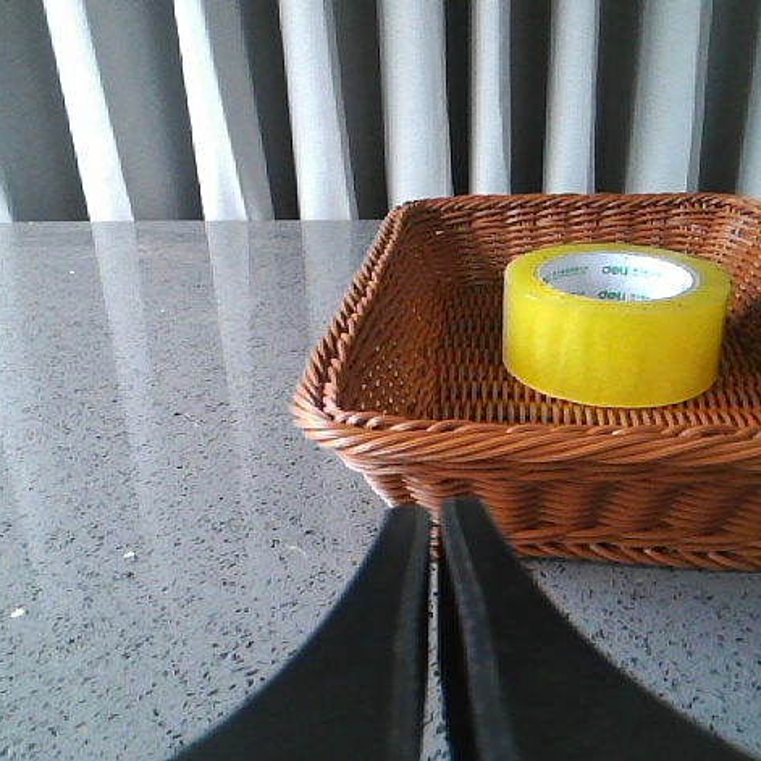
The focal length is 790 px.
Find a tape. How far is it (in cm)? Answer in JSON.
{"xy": [614, 323], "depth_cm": 36.4}
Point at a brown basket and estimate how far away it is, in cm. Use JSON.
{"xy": [753, 491], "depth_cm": 25.6}
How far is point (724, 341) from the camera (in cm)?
45.5
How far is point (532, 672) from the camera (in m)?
0.07
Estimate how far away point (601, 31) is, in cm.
71.5
